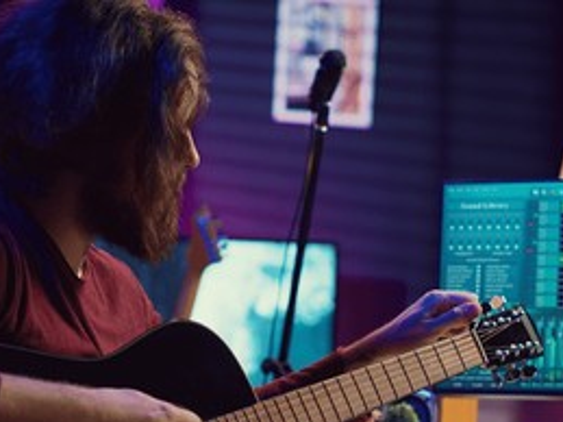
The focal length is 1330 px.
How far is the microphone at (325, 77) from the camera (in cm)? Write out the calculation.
Edge pixels: (337, 49), (316, 112)
Physical size across the view: about 11.1 cm
Size in pixels = sqrt((337 - 316)^2 + (112 - 49)^2) = 66 px
Depth = focal length * physical size / size in pixels = 1330 * 11.1 / 66 = 223.7 cm
